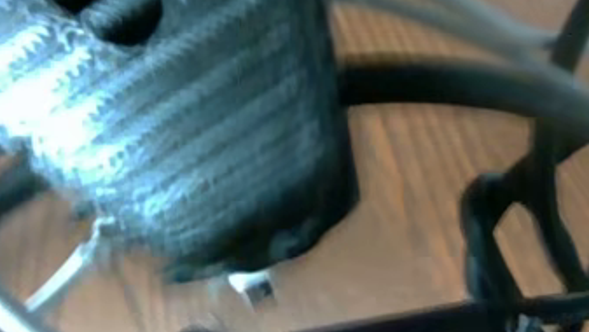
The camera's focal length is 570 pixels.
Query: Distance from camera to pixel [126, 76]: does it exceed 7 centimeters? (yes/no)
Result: no
